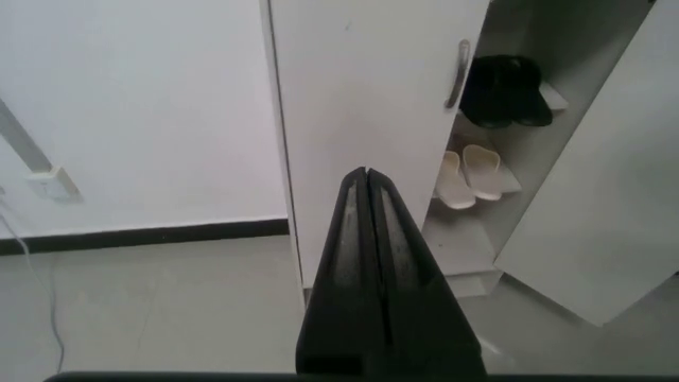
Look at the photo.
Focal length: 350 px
How far does the closed door at (361, 96) sit from the spot at (82, 77)? Tell me briefly.

Around 58.1cm, point to point.

In terms of distance from the camera, does the spot at (532, 110) exceed the closed door at (361, 96)? Yes or no?

yes

How far does the camera sit from the spot at (81, 333)? Tell me briefly.

Estimated at 86.9cm.

I want to know how far the spot at (538, 132) is from the camera. Tell me briefly.

About 68.9cm.

hey which is further back, the spot at (523, 121) or the spot at (82, 77)
Tell me briefly.

The spot at (82, 77).

